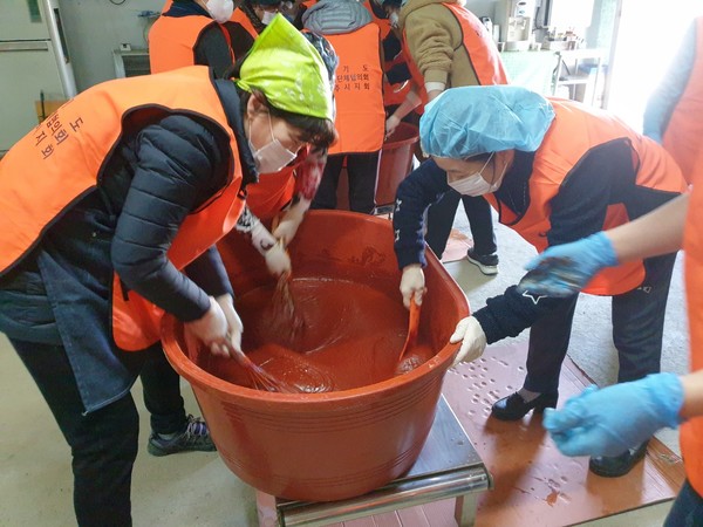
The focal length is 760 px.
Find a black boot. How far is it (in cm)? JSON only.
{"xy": [521, 405], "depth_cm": 244.7}
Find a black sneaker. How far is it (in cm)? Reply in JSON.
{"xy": [183, 439], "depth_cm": 240.6}
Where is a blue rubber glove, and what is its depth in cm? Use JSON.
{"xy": [615, 416], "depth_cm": 128.5}
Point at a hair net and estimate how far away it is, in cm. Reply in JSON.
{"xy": [484, 121], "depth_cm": 182.7}
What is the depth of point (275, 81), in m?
1.653
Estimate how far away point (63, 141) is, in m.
1.605
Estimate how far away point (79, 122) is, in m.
1.600
